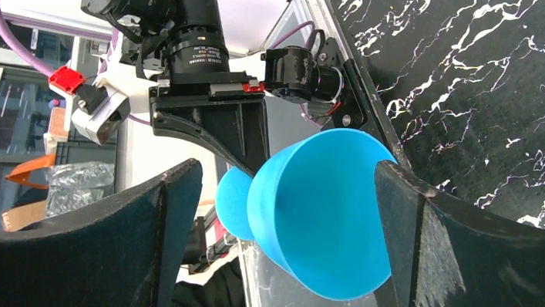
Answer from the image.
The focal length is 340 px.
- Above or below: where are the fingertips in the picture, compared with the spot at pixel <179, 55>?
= below
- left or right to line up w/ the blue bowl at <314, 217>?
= right
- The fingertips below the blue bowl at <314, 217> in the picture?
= no
